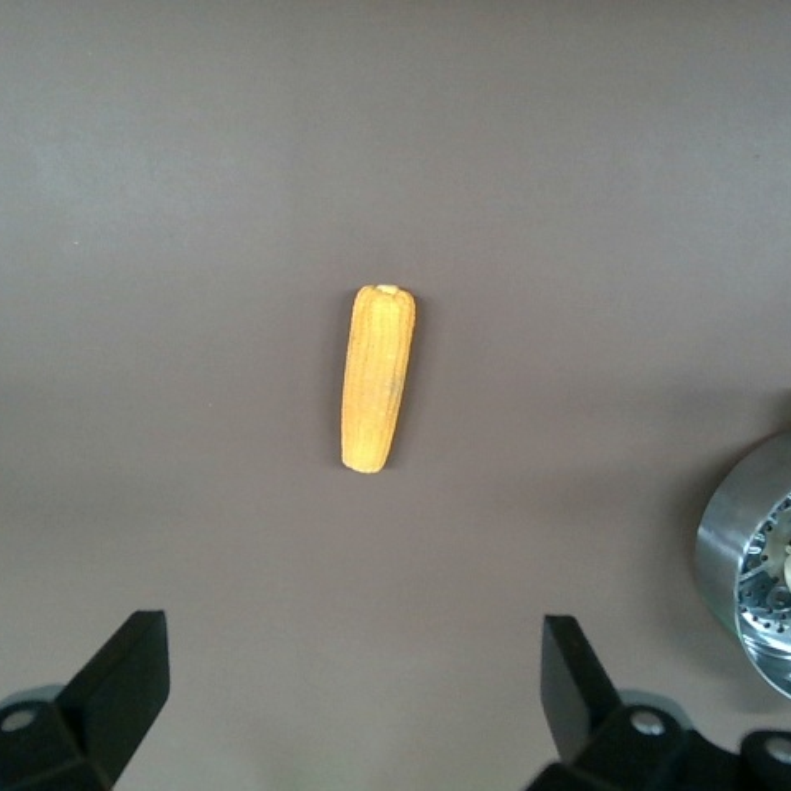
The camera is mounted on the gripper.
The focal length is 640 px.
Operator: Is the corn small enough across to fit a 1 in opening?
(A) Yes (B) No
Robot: B
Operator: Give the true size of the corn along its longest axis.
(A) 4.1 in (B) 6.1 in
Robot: B
